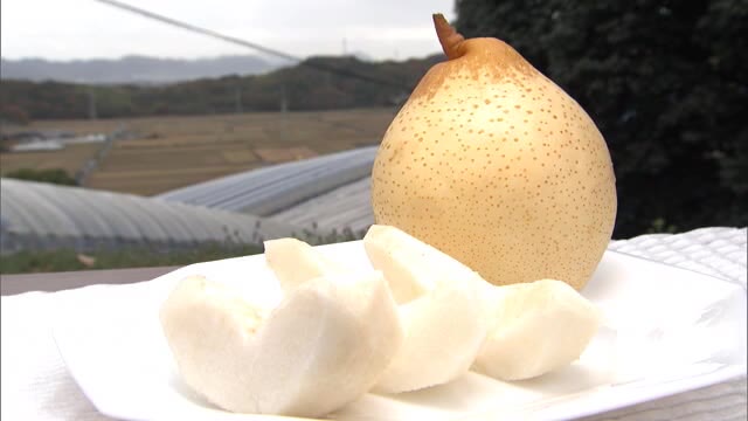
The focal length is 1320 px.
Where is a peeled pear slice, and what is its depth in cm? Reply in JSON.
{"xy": [428, 310], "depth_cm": 39.2}
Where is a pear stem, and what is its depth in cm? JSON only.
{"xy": [448, 36], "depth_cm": 52.2}
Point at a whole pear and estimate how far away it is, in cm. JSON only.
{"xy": [498, 168], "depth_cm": 48.1}
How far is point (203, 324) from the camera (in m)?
0.380
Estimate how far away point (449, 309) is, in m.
0.388
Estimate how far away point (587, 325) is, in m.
0.398
